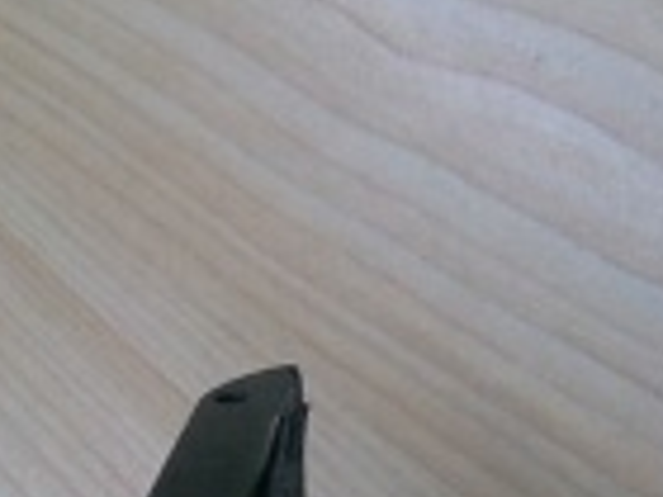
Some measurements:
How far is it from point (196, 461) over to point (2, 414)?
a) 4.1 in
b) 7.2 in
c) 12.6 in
a
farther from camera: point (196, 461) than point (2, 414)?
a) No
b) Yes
a
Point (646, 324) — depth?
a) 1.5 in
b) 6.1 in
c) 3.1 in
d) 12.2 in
b
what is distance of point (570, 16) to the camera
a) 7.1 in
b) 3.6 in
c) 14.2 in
a
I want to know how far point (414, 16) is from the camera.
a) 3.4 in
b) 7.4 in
b
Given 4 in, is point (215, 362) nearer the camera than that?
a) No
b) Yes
a
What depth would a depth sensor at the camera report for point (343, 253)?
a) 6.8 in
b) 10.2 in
a
